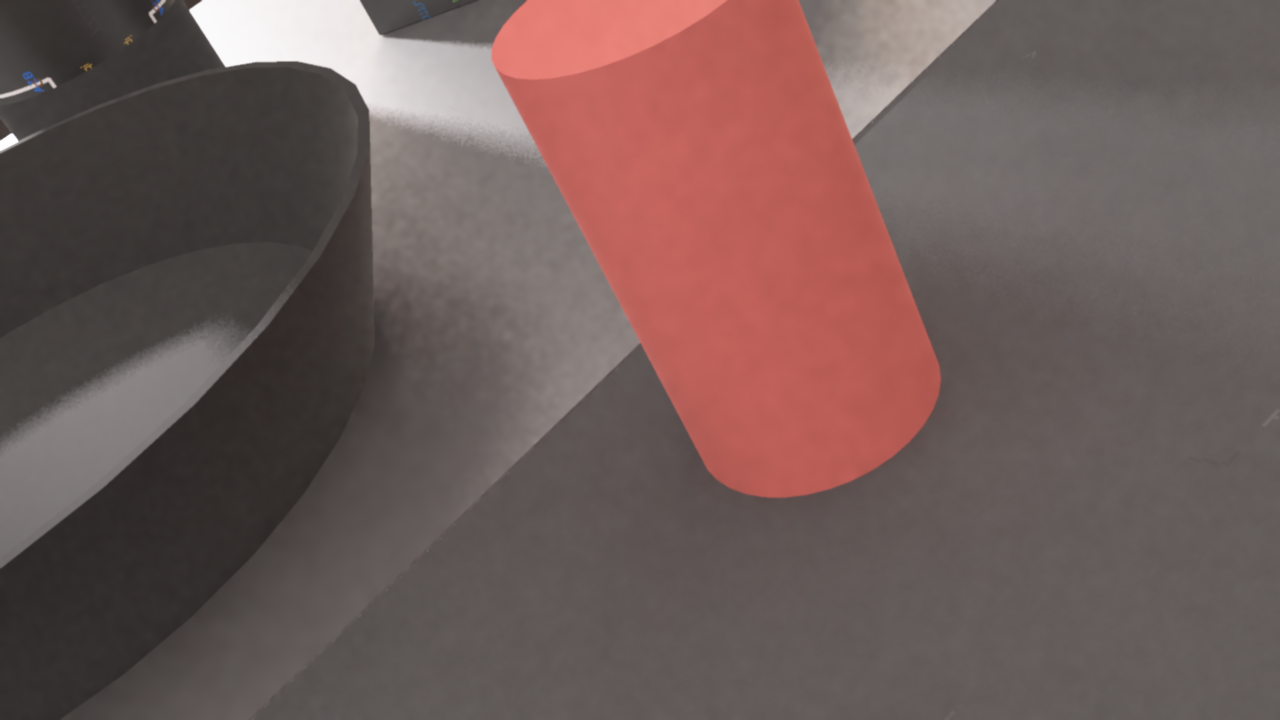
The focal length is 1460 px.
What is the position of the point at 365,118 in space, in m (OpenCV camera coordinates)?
(-0.062, -0.054, 0.328)

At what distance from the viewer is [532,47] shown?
213 mm

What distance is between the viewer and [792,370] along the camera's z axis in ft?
0.743

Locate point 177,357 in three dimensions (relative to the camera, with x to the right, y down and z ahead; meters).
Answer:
(-0.118, -0.001, 0.372)

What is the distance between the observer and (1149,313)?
24.1 centimetres

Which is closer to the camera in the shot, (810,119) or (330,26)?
(810,119)

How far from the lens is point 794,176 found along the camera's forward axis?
212 millimetres

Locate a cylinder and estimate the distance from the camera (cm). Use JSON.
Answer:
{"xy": [730, 228], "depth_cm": 21.1}

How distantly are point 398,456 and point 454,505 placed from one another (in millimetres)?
27

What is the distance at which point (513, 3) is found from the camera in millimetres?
486

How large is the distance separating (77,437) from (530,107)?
0.664 ft

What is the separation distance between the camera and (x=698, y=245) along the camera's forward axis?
213 mm

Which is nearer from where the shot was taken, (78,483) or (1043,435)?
(1043,435)

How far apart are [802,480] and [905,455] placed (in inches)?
0.68

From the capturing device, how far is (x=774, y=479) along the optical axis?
0.241m

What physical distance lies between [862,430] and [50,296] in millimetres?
291

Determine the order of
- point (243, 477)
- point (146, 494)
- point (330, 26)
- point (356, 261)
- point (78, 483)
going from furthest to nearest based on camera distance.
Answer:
point (330, 26) > point (78, 483) > point (356, 261) > point (243, 477) > point (146, 494)

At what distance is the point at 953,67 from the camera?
332 millimetres
